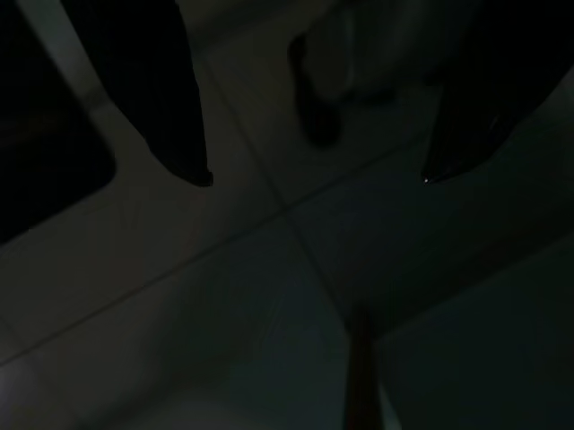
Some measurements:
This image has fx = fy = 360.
Tell me the distance between the camera and the point at (316, 271). In inches, please. Round it.
Answer: about 27 inches
Give me the range from the camera to the point at (255, 236). In inches, please. Round it.
Answer: about 26 inches
I'm wondering how far the point at (316, 271) is from the point at (319, 185). In inches, please. Round it.
Answer: about 6 inches
Please tell me the depth of the point at (350, 330) as seen from the camera. In inches, please. Round it.
Answer: about 28 inches
What depth would a depth sensor at the camera report for the point at (319, 185)? In inches, please. Round it.
Answer: about 25 inches
what depth is the point at (236, 90) at
In inches, please. Round it.
Answer: about 24 inches
what depth is the point at (242, 130) at
In inches, please. Round it.
Answer: about 24 inches
What's the distance to the point at (273, 190) from the camera position? In inches, please. Round it.
Answer: about 25 inches
